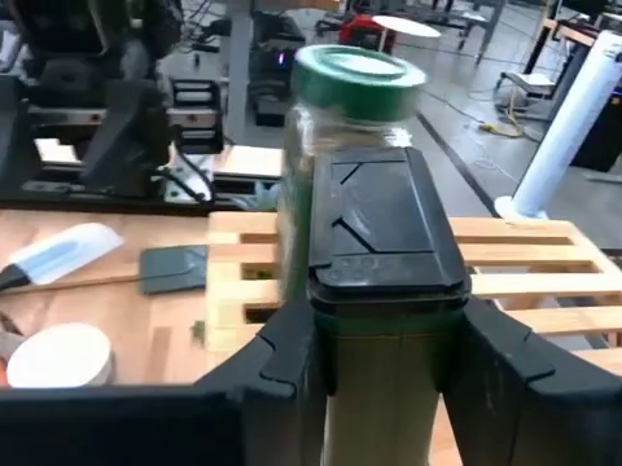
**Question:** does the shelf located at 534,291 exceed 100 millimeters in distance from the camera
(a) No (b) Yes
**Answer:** (b) Yes

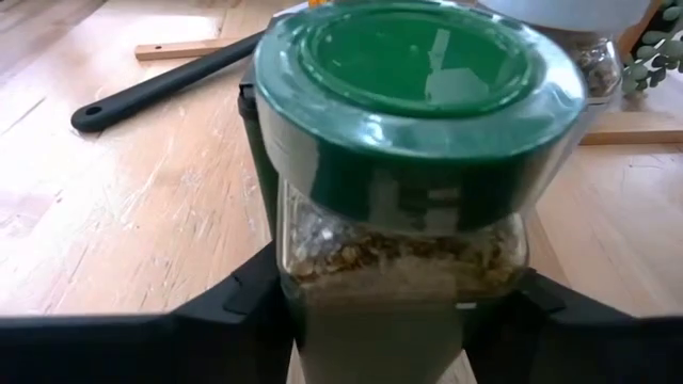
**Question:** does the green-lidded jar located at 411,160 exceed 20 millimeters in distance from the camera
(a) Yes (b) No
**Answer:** (a) Yes

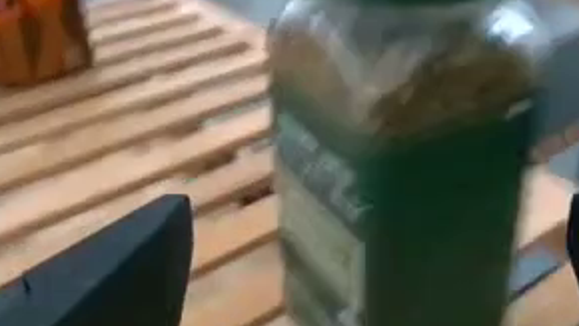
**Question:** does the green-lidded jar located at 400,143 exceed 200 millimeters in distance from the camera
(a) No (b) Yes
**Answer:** (a) No

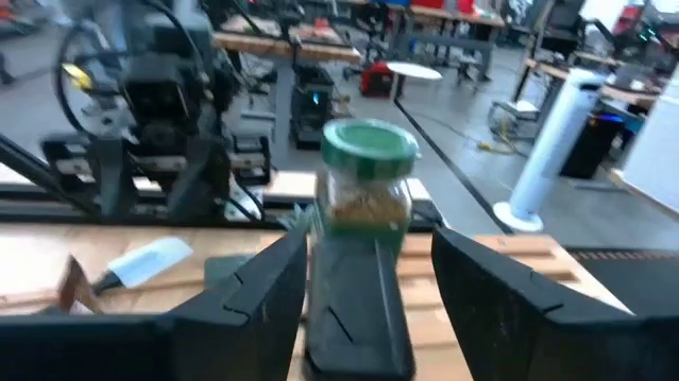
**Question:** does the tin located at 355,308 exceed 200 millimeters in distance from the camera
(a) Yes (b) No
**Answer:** (b) No

